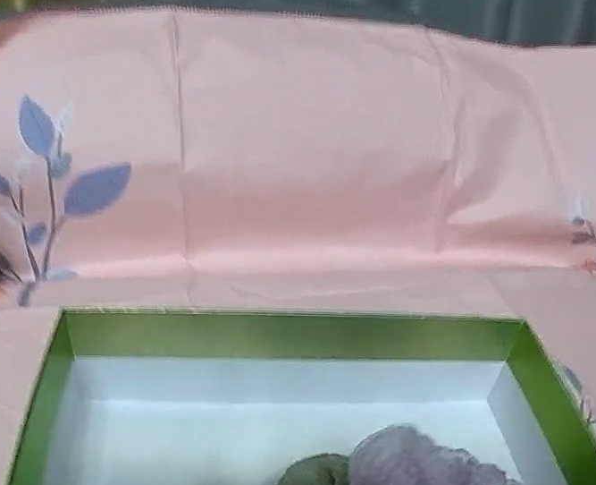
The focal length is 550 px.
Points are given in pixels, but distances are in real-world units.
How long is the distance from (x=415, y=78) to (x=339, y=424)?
12.89 inches

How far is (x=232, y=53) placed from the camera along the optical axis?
44.7cm

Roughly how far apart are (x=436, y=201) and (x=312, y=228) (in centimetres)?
12.5

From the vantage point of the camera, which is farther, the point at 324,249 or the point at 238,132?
the point at 324,249

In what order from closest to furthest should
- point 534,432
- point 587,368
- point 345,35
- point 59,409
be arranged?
point 59,409
point 534,432
point 587,368
point 345,35

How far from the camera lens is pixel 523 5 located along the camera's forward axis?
95.8cm

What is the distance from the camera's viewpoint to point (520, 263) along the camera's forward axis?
1.759 feet

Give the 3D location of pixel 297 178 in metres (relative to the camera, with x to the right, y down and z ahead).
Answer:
(0.000, -0.055, 0.469)

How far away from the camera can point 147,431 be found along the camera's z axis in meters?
0.289

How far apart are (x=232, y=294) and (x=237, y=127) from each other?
13.8 cm

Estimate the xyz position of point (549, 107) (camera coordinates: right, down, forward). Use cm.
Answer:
(26.9, -15.4, 53.8)

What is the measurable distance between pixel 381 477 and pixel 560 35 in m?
1.088

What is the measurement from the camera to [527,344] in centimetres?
30.5

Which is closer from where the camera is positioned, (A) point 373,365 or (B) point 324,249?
(A) point 373,365

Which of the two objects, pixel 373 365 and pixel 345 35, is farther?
pixel 345 35

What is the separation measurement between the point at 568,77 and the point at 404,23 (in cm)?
19.1

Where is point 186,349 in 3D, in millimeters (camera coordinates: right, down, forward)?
(-61, 57, 290)

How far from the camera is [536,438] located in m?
0.281

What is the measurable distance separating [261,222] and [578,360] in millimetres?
291

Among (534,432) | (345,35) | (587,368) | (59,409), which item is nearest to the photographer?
(59,409)

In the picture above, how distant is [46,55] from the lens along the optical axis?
408 millimetres

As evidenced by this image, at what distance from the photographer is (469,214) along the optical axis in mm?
529

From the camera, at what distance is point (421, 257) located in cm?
53.1
